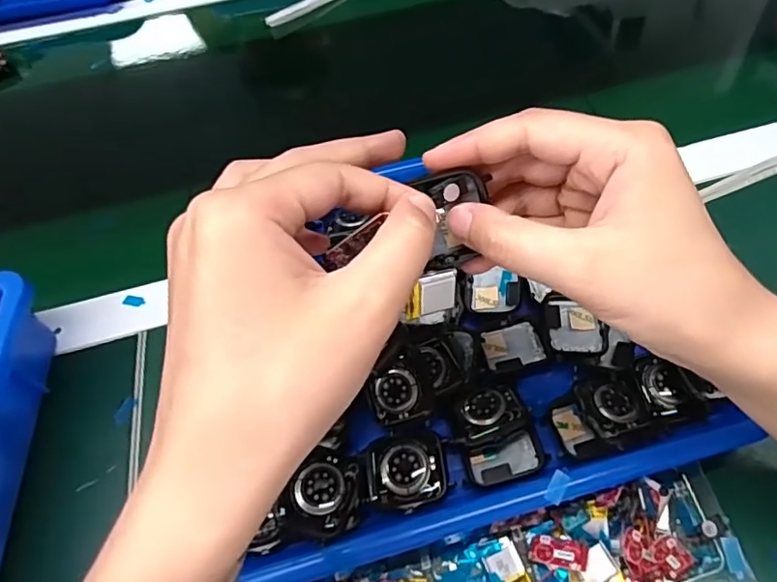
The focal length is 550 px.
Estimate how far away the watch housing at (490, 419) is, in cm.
30.5
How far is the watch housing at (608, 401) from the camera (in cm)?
30.2
